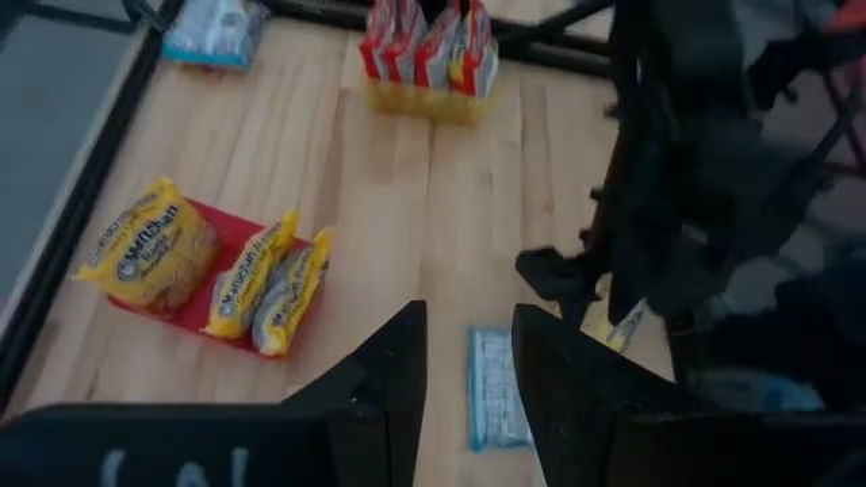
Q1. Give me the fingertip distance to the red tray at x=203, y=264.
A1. 0.429 meters.

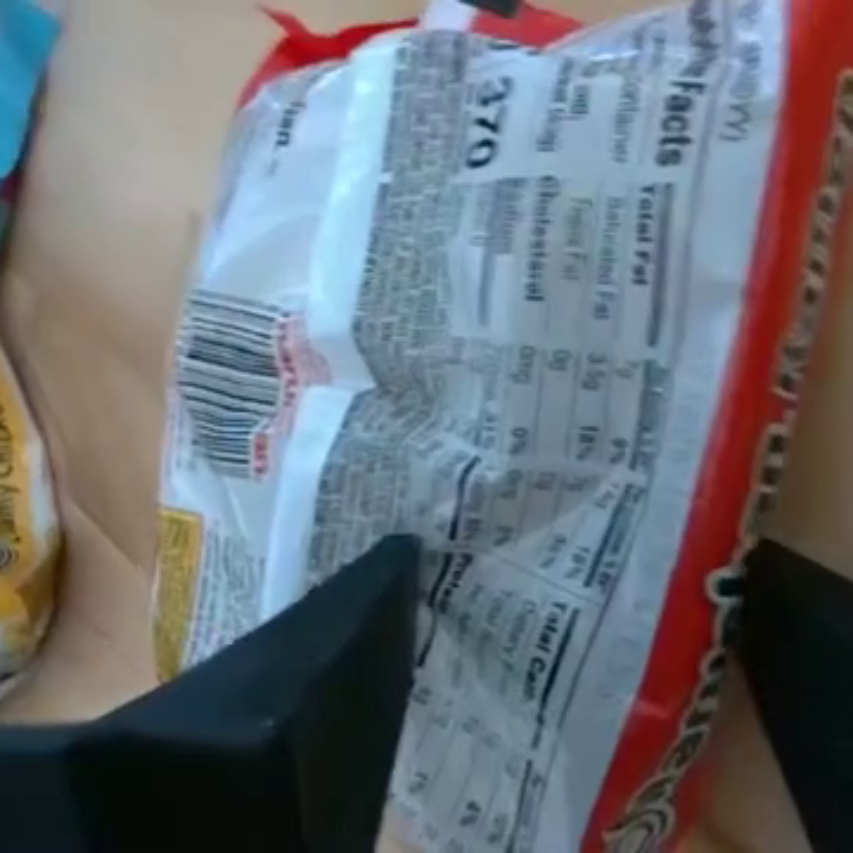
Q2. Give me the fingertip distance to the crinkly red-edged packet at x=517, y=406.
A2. 0.029 meters.

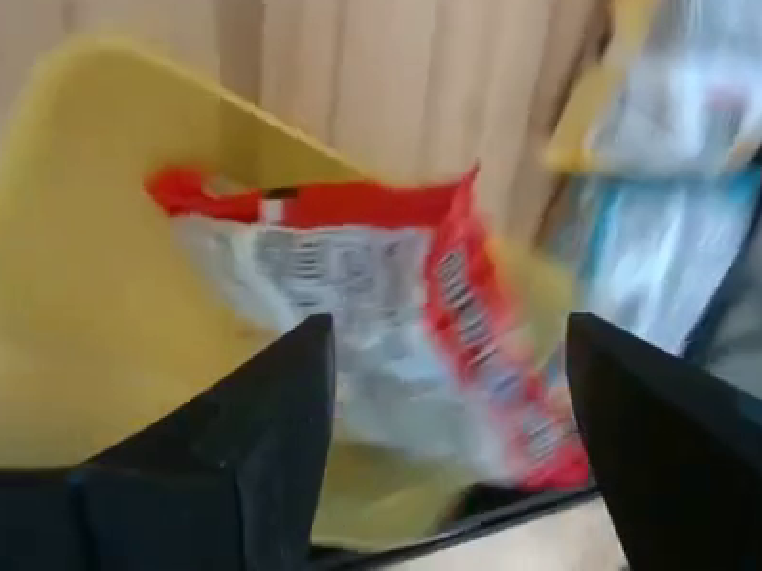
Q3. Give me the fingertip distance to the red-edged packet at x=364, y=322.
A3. 0.059 meters.

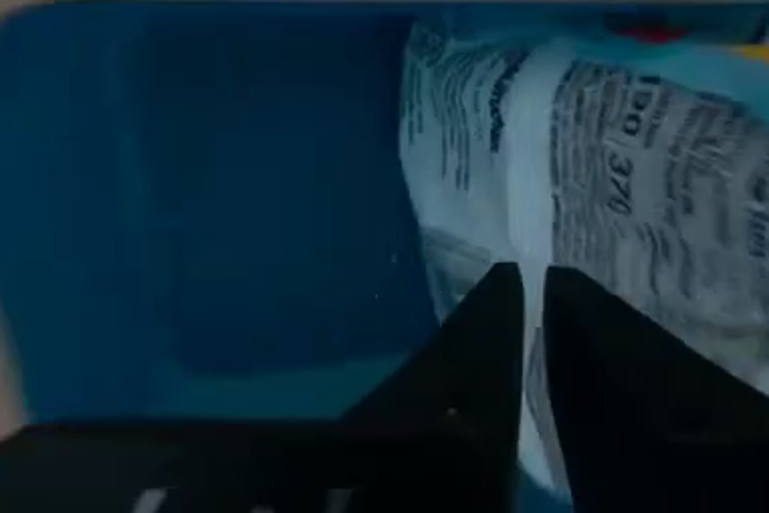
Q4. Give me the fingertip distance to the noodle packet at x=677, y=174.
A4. 0.031 meters.

